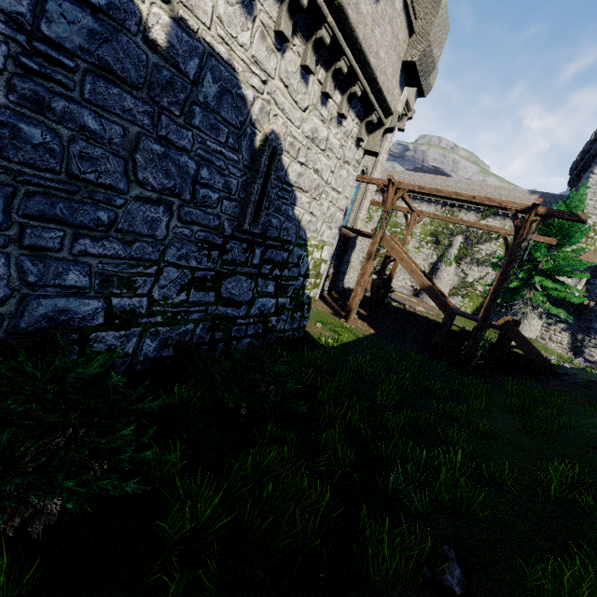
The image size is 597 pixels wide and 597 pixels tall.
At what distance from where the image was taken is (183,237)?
5863 mm

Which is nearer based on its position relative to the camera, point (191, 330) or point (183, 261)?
point (183, 261)

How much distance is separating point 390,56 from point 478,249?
1383 inches

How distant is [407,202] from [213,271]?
589 inches

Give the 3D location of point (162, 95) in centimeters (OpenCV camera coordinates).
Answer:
(-212, -317, 466)

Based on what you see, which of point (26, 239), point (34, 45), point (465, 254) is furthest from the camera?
point (465, 254)

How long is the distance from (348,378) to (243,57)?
8220 mm

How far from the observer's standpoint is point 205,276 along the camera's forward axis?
668 centimetres

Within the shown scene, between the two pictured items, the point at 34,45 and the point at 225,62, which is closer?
the point at 34,45

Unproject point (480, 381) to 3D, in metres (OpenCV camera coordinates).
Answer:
(7.57, 3.47, 12.40)

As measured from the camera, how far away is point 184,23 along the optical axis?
4.54 metres

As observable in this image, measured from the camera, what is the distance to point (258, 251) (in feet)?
25.7

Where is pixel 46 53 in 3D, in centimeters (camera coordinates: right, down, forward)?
(-296, -287, 350)

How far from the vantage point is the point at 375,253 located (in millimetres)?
16297

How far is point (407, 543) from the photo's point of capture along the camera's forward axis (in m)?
4.02

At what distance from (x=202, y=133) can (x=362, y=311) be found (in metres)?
16.1

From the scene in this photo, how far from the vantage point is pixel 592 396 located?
34.8 ft

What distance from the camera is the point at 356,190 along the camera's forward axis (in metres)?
20.2

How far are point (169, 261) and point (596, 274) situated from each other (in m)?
41.0

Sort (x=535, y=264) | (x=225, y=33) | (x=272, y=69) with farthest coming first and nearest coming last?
(x=535, y=264)
(x=272, y=69)
(x=225, y=33)

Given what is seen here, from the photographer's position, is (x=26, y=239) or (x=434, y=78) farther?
(x=434, y=78)

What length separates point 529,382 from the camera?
12539 mm

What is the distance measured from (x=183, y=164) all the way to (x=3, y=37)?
243 cm
